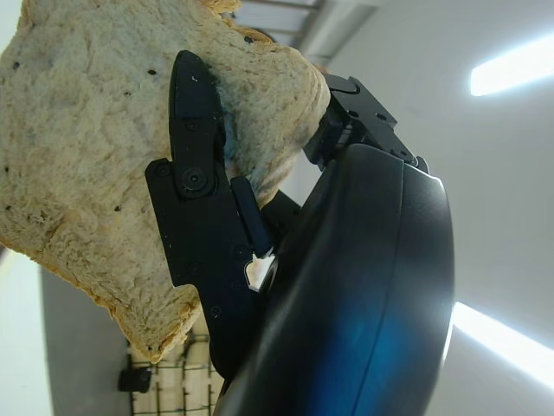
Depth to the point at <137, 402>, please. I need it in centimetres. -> 324cm
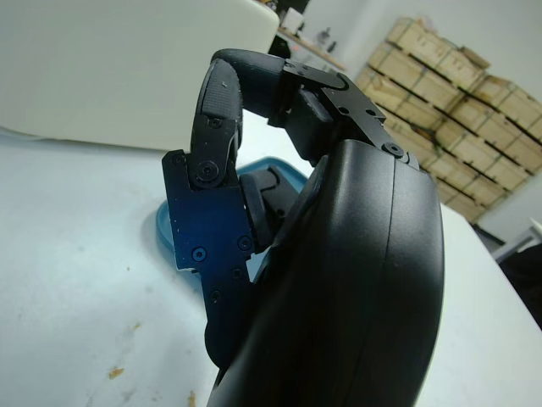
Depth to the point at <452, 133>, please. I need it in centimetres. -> 302cm
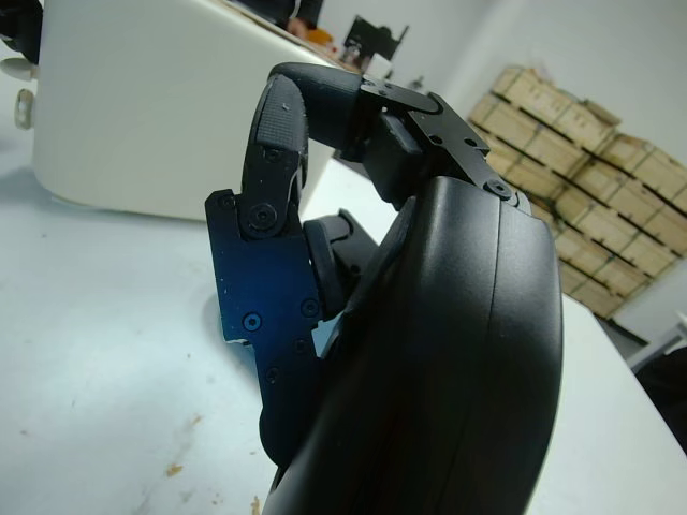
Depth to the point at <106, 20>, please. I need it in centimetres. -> 19cm
